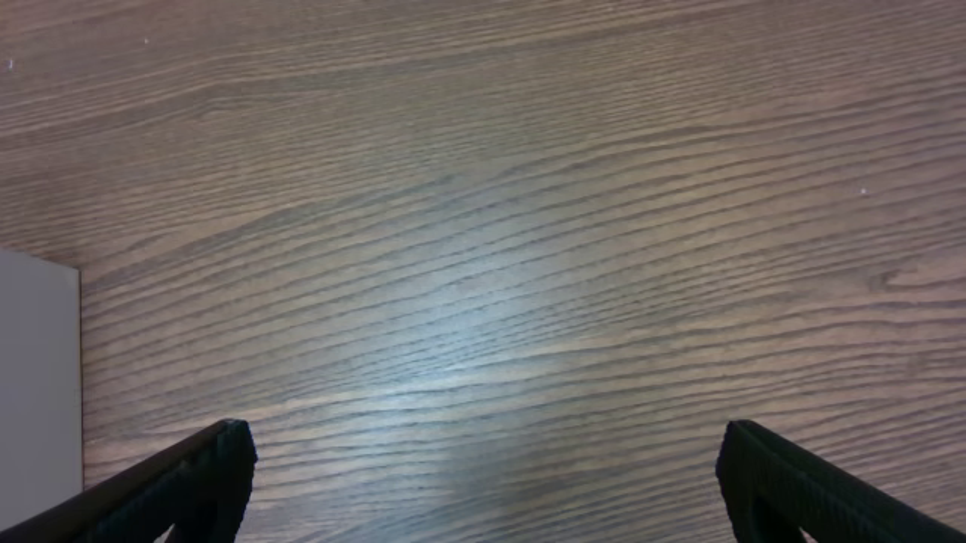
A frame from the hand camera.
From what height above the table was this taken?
roughly 290 millimetres

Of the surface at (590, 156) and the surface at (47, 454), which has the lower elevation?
the surface at (590, 156)

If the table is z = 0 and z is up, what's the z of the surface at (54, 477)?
roughly 20 millimetres

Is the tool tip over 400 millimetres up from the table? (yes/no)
no

